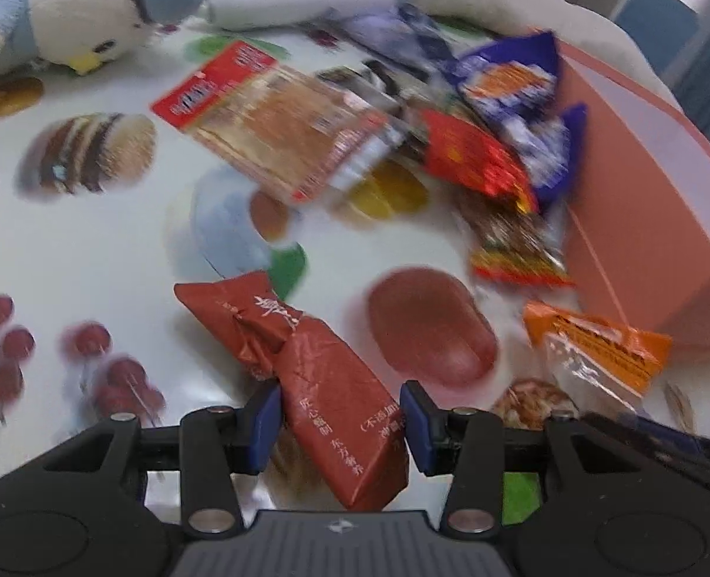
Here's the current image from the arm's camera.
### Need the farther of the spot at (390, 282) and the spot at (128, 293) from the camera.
The spot at (390, 282)

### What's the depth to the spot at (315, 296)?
0.240 m

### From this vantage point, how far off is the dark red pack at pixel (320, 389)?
0.149 m

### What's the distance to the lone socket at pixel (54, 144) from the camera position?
No lone socket in this image

